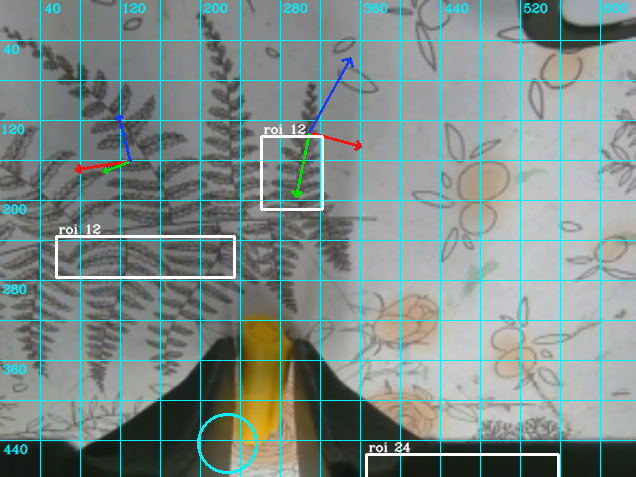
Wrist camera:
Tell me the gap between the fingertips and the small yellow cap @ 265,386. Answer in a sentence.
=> The small yellow cap @ 265,386 is located 1.1cm from the end effector's fingertips.
